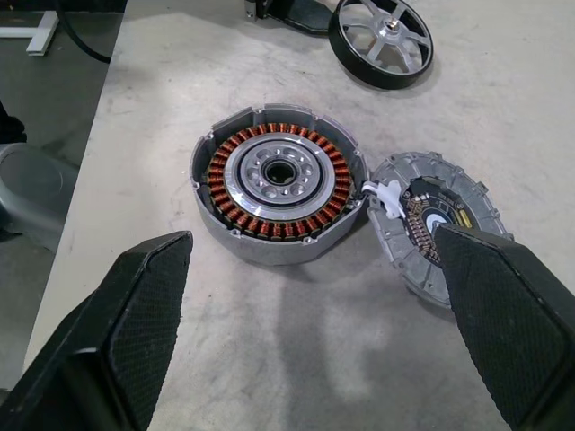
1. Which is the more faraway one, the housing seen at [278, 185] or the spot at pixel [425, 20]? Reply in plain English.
That would be the spot at pixel [425, 20].
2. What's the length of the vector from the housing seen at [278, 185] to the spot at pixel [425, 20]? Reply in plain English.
25.2 centimeters
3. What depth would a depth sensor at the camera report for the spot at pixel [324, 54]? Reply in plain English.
Around 28.8 centimeters.
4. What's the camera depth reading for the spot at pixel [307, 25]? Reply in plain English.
Maybe 29.8 centimeters.
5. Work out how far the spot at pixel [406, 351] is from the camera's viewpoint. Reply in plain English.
The spot at pixel [406, 351] sits about 17.1 centimeters away.
